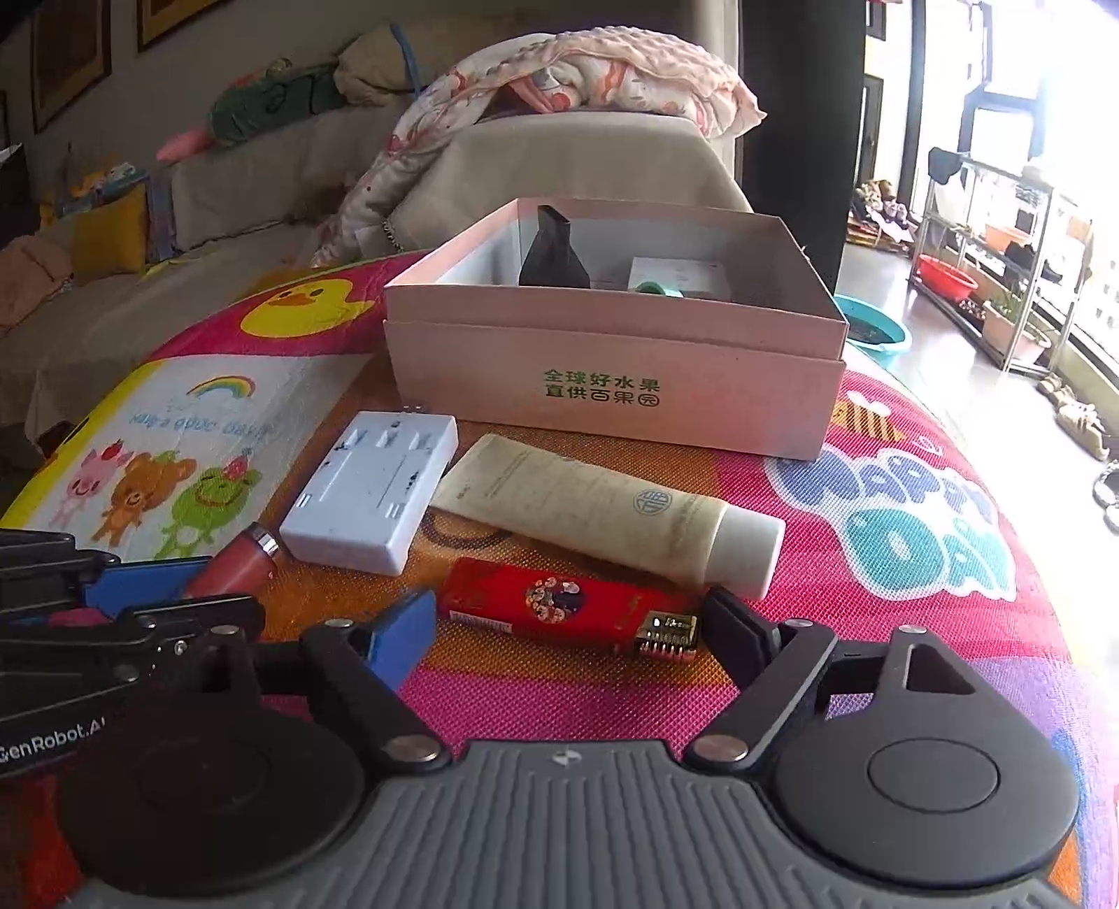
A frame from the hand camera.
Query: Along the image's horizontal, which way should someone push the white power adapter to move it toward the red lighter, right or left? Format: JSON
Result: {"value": "right"}
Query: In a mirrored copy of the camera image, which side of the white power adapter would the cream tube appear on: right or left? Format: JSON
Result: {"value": "left"}
